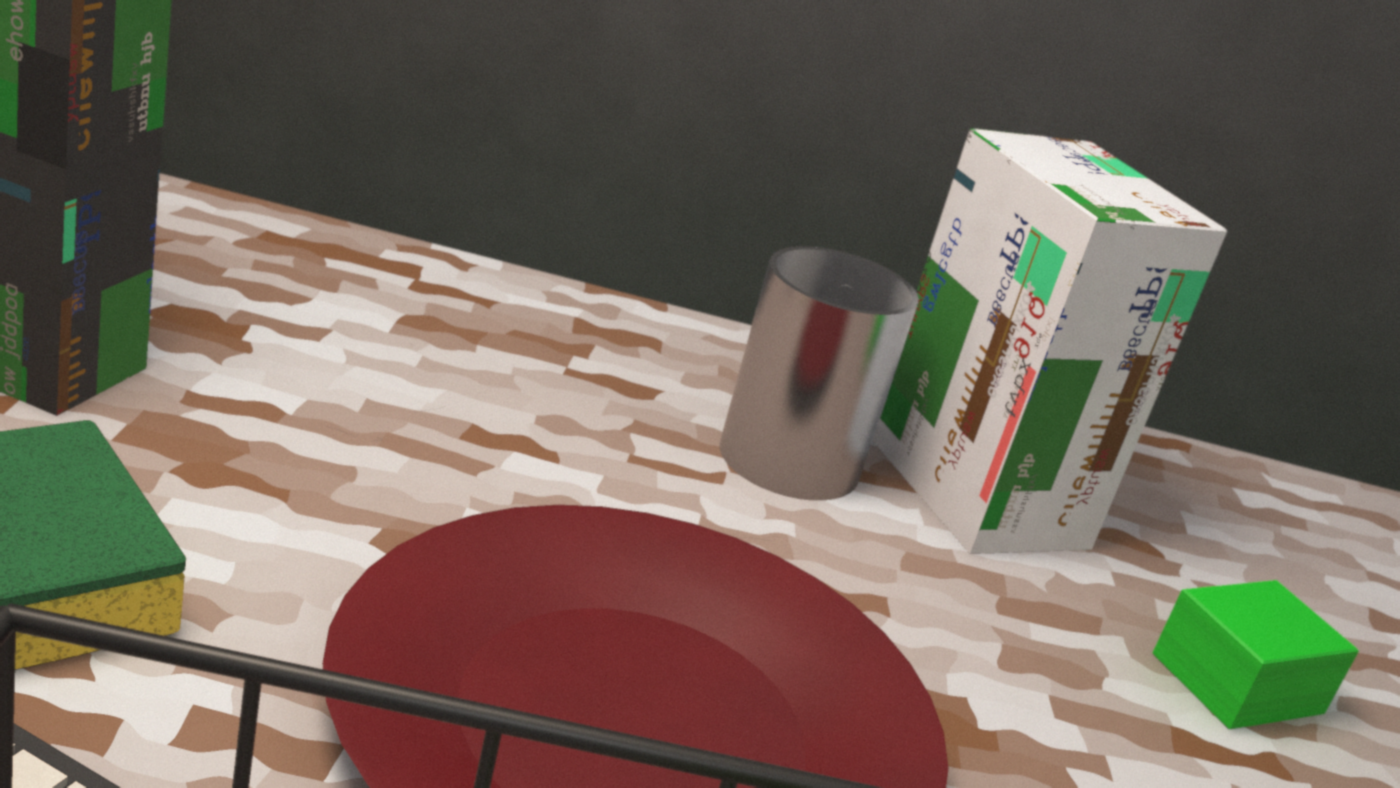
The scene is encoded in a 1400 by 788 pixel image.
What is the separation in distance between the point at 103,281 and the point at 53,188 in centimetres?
4.9

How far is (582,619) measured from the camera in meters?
0.531

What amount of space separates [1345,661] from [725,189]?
0.502 m

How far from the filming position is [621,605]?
543 millimetres

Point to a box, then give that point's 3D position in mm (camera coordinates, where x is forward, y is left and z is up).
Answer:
[1040, 339], at (600, -139, 22)

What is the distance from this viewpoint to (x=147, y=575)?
460 mm

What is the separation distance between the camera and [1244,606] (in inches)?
23.18

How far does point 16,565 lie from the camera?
1.461ft

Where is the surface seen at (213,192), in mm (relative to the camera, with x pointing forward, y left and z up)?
(794, 262, 109)

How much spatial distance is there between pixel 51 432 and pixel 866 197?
1.854 ft

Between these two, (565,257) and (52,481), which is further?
(565,257)

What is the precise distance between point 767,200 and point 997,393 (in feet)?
1.182

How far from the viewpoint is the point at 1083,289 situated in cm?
58.7

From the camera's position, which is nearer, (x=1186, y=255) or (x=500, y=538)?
(x=500, y=538)

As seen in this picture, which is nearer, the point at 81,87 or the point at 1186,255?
the point at 81,87

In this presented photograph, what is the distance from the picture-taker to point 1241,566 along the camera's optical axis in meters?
0.691

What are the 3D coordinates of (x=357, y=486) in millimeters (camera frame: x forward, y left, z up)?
(580, 135, -36)

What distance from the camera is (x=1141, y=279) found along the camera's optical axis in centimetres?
59.6
